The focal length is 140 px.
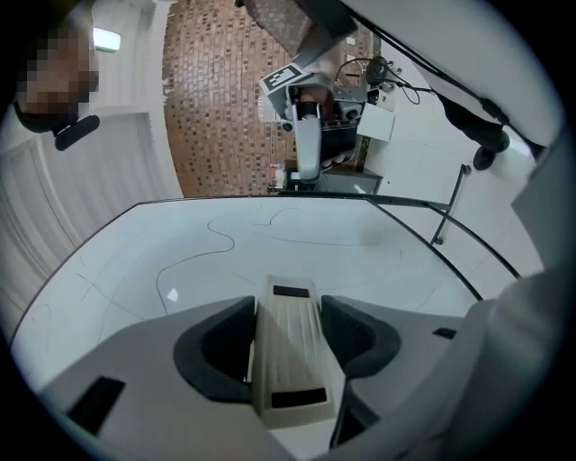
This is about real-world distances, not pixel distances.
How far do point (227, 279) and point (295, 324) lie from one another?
0.11m

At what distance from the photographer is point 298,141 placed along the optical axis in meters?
0.14

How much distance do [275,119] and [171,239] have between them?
4.506 ft

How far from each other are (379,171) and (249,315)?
6.111ft

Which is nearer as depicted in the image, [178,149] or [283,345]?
[283,345]

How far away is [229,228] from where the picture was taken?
0.25 metres

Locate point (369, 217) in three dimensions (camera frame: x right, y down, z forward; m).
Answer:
(0.202, -0.019, 0.310)

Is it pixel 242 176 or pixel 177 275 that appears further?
pixel 242 176

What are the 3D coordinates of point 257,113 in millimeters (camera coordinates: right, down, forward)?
(-352, -1270, 1272)

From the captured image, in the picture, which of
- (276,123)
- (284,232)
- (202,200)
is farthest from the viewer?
(276,123)

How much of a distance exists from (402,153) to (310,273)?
1.60m

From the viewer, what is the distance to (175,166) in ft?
4.88

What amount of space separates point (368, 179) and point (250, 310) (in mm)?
1686

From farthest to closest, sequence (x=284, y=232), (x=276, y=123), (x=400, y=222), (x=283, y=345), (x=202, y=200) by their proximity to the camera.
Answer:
(x=276, y=123)
(x=202, y=200)
(x=400, y=222)
(x=284, y=232)
(x=283, y=345)

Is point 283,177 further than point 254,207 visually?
Yes

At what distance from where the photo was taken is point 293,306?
0.308 ft

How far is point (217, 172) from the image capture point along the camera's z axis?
162.2cm

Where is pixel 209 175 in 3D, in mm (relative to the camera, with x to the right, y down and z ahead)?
(-1080, -679, 1630)

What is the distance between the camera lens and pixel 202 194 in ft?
5.82

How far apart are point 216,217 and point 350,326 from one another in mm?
307

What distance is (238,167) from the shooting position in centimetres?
161.9

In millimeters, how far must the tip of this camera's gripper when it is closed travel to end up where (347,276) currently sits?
86

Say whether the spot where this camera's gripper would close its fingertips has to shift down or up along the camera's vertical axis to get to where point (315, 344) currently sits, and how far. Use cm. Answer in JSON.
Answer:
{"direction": "down", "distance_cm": 2.4}

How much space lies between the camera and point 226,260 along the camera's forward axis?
18.0cm

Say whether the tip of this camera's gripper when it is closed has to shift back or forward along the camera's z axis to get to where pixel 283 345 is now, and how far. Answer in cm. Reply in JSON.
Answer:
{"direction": "back", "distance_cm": 4.2}

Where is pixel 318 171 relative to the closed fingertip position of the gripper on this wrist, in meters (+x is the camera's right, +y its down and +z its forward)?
(0.025, -0.113, 0.034)

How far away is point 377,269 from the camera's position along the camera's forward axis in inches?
6.64
